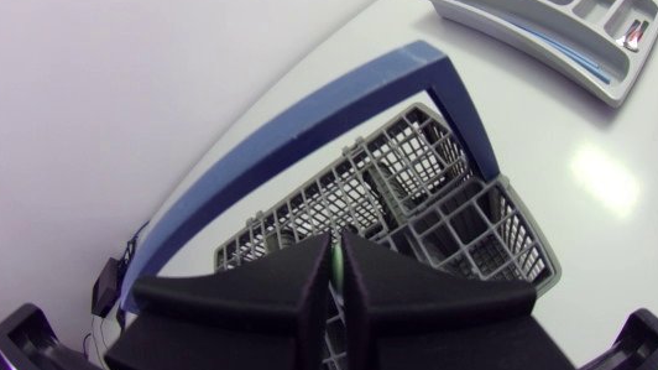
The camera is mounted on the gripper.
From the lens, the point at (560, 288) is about 6.3 inches away.
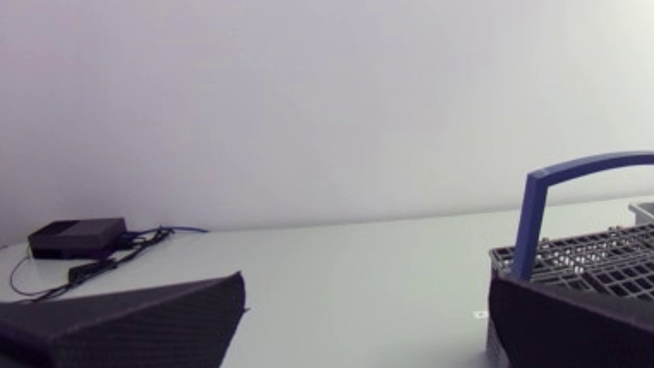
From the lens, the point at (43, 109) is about 30.8 inches away.
